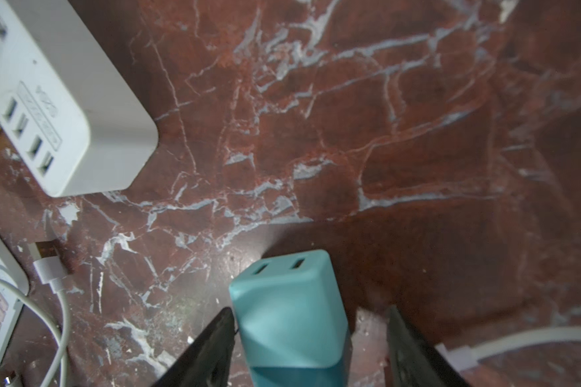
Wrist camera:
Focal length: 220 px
Work out how far left or right the power strip at pixel (78, 126) is from the claw.
A. 97 millimeters to the right B. 97 millimeters to the left
B.
How deep is the power strip at pixel (78, 126) relative to the fingertips, in the gripper's pointing direction?
A. 14 millimeters B. 7 millimeters C. 31 millimeters D. 3 millimeters
C.
